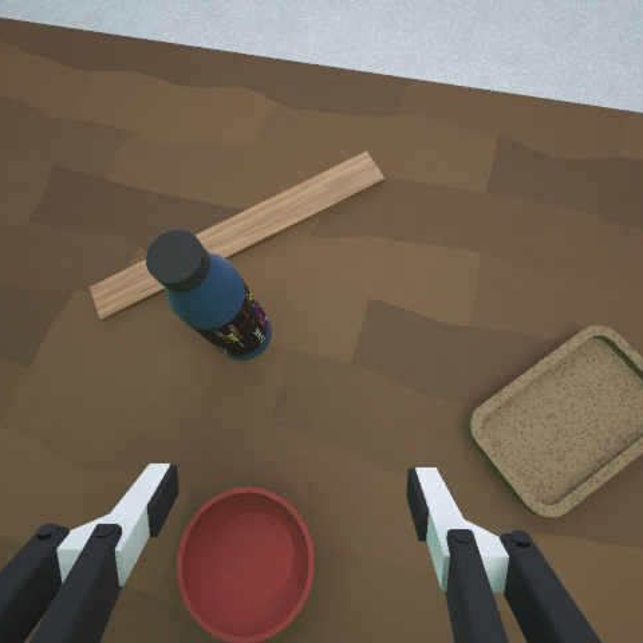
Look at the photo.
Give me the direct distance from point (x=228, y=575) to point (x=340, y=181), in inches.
12.3 in
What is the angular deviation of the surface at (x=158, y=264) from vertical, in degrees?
90 deg
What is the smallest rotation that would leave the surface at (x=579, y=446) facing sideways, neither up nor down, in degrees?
90 deg
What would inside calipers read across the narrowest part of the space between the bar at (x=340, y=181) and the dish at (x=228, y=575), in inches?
6.7 in
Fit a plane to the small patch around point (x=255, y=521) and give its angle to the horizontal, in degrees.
0 deg
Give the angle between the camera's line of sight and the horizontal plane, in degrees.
71 deg
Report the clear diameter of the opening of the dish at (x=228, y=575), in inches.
3.2 in
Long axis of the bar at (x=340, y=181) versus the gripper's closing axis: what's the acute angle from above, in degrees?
27 deg
